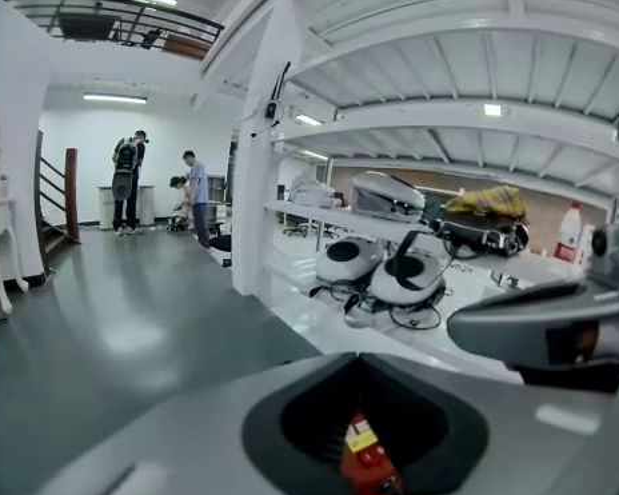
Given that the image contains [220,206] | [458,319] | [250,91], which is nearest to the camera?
[458,319]

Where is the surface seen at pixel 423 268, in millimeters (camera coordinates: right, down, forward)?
(481, 92, 761)

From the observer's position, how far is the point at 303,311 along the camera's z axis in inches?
63.93

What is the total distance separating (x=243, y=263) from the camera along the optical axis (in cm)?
145.6

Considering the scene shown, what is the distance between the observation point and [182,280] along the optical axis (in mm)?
1708

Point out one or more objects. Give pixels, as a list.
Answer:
- red canister [368, 466]

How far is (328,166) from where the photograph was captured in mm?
1648

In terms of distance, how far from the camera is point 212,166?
13.845 feet

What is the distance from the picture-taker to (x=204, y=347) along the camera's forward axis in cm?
99.5

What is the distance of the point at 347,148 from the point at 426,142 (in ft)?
1.894

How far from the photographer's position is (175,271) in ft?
6.166

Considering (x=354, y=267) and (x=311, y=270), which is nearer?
(x=354, y=267)

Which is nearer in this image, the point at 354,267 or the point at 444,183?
the point at 354,267

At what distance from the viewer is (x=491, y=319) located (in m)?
0.071

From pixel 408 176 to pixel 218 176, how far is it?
484.0cm

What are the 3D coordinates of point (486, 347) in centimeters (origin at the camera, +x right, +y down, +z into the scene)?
(8.9, 5.3, 7.2)

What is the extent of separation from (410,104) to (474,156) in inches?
24.10

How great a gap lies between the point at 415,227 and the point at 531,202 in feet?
16.713
